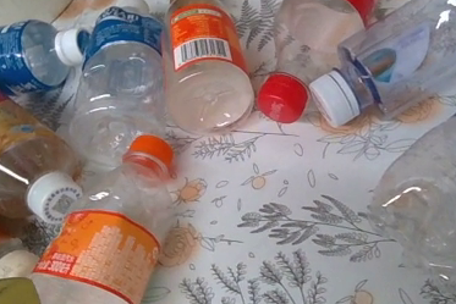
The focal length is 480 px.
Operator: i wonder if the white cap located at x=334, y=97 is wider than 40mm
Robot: no
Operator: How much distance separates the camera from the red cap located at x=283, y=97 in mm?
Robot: 290
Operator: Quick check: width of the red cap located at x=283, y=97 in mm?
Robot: 29
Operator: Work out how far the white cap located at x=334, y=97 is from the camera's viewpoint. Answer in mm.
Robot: 280
